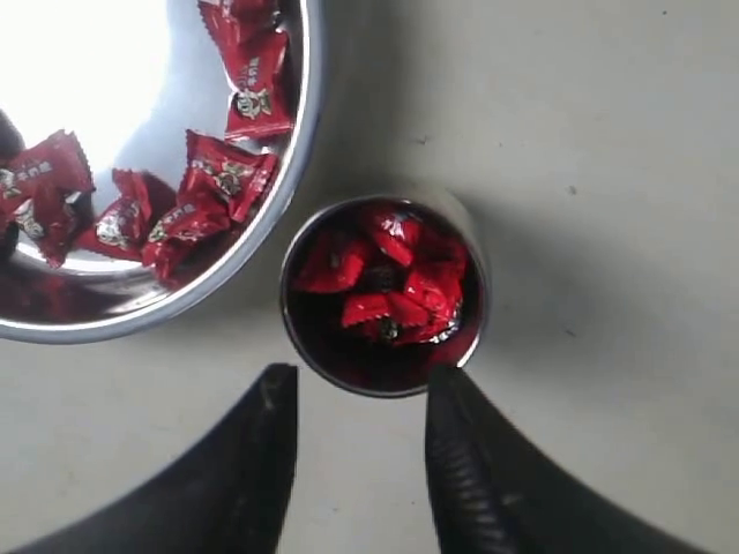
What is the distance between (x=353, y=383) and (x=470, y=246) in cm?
5.8

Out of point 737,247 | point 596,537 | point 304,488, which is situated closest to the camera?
point 596,537

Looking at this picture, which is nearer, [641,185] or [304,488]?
[641,185]

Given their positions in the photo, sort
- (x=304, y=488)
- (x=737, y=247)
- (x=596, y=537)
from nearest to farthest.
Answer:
(x=596, y=537) < (x=737, y=247) < (x=304, y=488)

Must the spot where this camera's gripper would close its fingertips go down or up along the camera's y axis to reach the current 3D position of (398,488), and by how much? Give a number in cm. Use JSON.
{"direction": "down", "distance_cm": 8.0}

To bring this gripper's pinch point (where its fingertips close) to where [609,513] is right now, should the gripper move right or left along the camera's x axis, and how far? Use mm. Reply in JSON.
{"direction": "right", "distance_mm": 29}

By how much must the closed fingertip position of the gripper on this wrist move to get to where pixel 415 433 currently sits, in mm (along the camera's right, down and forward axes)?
(22, 52, 143)

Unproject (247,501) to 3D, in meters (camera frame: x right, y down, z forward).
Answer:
(-0.015, 0.032, 0.072)

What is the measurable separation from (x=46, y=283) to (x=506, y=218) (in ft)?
0.687

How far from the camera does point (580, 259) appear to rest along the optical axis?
0.240 m

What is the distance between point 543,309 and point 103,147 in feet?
0.682

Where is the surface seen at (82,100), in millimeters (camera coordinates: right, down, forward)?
(-127, -67, 256)

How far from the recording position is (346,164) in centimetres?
24.7

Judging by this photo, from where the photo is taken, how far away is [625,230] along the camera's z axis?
235 millimetres

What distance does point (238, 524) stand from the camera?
0.068 meters

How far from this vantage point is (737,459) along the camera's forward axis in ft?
0.801

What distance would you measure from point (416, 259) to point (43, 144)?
17.9 cm

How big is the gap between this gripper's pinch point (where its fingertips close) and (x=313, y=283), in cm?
7.3

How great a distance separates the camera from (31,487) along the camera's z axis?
30.0cm

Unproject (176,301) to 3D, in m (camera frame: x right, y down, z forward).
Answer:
(-0.075, 0.020, 0.222)

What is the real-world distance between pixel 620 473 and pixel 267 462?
0.219m

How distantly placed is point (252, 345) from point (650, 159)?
7.48 inches

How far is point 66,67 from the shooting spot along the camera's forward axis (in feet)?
0.833

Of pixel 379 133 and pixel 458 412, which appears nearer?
pixel 458 412

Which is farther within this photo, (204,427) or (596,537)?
(204,427)

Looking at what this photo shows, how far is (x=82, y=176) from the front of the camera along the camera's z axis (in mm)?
258

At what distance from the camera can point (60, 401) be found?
0.288 meters
